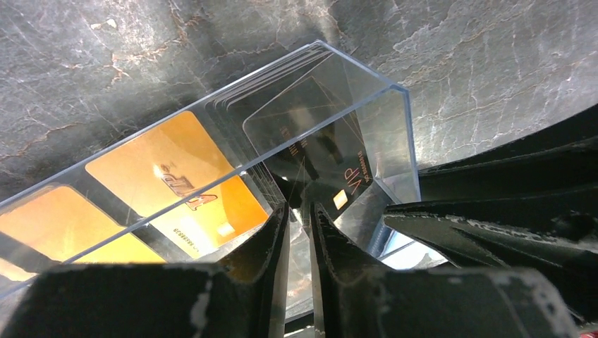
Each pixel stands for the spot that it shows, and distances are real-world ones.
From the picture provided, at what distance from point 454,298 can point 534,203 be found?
8.8cm

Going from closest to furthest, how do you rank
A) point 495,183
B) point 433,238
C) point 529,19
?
point 495,183 < point 433,238 < point 529,19

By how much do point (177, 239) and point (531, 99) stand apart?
247 millimetres

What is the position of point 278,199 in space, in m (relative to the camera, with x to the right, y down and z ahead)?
(-0.013, 0.015, 0.154)

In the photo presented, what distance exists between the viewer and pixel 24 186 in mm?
148

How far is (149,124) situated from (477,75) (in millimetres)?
184

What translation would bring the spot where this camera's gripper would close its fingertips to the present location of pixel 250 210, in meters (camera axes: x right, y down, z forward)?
(-0.030, 0.006, 0.036)

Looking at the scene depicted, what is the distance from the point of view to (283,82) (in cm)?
14.1

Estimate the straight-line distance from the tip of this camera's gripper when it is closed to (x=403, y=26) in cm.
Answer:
10.3

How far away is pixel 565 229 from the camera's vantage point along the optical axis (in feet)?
0.28

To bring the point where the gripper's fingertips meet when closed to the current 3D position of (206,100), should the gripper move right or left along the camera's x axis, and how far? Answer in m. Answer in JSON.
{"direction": "left", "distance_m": 0.044}

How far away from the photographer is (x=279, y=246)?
90 millimetres

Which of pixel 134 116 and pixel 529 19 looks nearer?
pixel 134 116

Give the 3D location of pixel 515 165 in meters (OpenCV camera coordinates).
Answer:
(0.077, -0.002, 0.111)

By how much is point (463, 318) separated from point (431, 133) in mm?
187

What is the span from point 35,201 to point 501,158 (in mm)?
204

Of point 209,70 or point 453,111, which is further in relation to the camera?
point 453,111

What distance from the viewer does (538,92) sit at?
0.666 feet

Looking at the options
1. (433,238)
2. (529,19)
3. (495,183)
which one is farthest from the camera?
(529,19)

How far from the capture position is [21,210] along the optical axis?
0.465ft

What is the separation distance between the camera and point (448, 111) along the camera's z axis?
0.630 ft

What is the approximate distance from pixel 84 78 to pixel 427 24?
15.9cm

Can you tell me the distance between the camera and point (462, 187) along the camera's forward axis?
0.13 m

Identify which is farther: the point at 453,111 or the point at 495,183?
the point at 453,111

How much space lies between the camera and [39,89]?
12.4 cm

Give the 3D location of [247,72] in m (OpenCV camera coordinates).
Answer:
(-0.026, -0.046, 0.143)

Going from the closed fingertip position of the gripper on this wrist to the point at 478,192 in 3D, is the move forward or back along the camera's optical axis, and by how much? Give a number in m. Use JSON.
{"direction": "back", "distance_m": 0.022}
